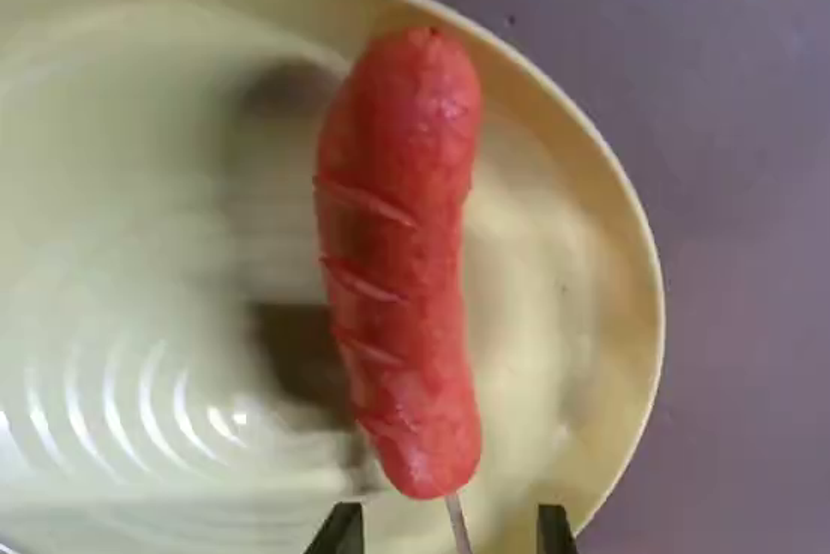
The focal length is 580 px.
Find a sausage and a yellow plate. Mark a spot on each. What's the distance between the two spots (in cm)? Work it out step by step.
Sausage: pixel (398, 135), depth ~ 8.8 cm
Yellow plate: pixel (161, 102), depth ~ 10.0 cm
Offset across the image ~ 4.4 cm
Depth offset = 10.0 - 8.8 = 1.2 cm
Distance = sqrt(offset across the image**2 + depth offset**2) = sqrt(4.4**2 + 1.2**2) = 4.6 cm
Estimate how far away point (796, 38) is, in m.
0.13
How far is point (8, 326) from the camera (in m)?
0.11
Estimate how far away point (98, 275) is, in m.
0.11
